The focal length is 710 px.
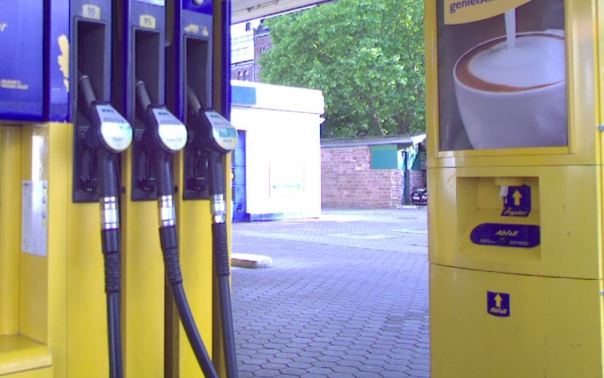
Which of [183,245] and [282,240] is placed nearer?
[183,245]

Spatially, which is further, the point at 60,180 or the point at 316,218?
the point at 316,218

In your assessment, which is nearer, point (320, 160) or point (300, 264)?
point (300, 264)

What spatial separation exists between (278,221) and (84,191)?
675 centimetres

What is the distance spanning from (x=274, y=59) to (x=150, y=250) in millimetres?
32004

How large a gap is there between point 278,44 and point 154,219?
37.1 m

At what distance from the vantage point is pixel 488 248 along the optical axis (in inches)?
661

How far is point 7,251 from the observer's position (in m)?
8.29

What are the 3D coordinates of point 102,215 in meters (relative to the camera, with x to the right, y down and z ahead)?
(-5.68, 0.74, 19.62)

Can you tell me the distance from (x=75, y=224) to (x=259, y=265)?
10.3 meters

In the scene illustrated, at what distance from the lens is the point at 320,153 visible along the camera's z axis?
85.8 ft

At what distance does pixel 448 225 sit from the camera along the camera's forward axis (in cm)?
392

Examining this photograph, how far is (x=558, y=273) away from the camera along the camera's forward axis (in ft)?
39.6

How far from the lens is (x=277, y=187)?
24487 mm

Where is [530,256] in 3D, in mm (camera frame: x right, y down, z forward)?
(4432, 1260, 15089)

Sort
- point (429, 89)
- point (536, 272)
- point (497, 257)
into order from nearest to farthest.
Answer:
1. point (429, 89)
2. point (536, 272)
3. point (497, 257)

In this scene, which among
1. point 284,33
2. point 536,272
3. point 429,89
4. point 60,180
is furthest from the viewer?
point 284,33

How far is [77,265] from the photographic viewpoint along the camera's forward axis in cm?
1080

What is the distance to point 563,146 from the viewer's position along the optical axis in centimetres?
354

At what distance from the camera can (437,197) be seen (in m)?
3.98

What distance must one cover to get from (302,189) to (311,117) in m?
2.52

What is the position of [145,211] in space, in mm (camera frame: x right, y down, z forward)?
(-2357, 333, 10434)

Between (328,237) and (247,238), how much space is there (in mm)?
2314
